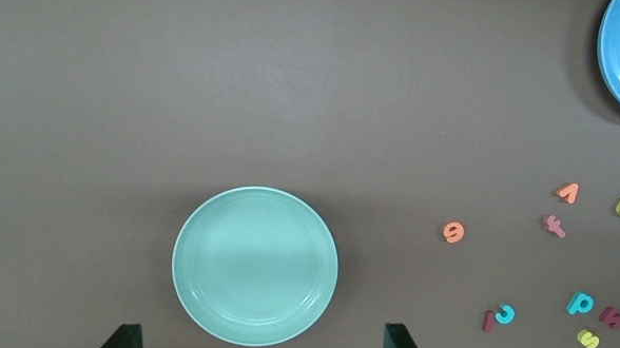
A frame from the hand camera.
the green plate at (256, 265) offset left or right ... left: 3.2 centimetres
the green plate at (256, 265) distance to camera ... 51.2 centimetres
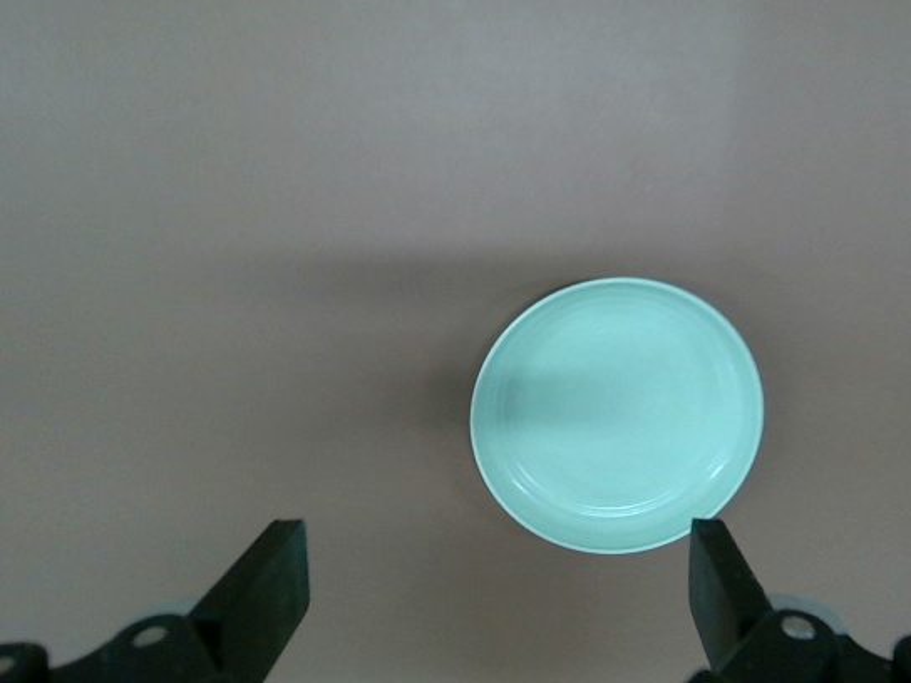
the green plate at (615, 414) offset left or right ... right: 6.2 centimetres
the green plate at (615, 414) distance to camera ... 46.1 centimetres
